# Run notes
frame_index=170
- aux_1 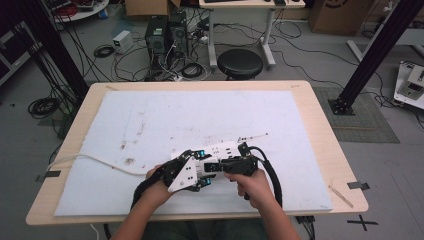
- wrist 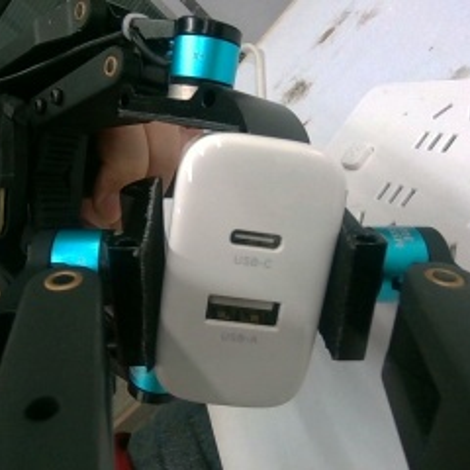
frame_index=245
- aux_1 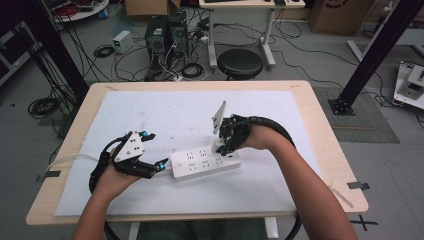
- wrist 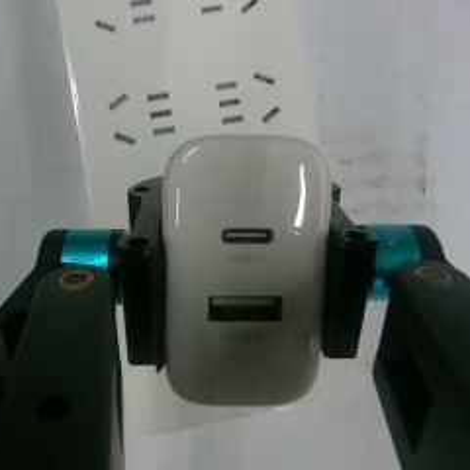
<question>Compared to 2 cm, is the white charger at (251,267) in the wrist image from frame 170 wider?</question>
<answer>Yes.</answer>
